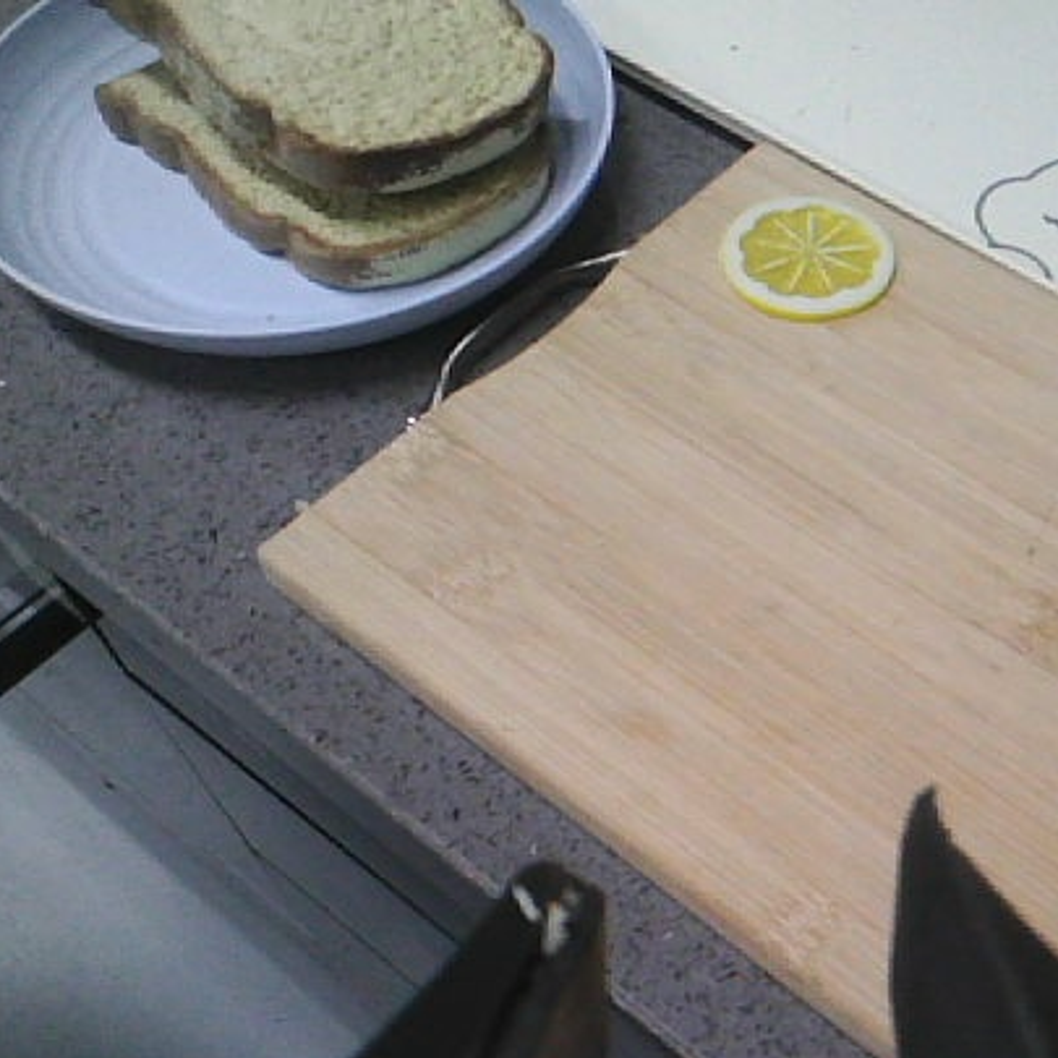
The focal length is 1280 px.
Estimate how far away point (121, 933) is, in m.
1.001
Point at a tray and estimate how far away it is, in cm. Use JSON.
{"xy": [1020, 124], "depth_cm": 49.9}
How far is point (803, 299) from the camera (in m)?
0.421
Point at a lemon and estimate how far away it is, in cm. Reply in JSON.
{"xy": [805, 259], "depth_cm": 43.0}
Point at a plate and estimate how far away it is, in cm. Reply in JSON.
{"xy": [95, 228], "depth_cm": 44.9}
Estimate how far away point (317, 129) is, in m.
0.398
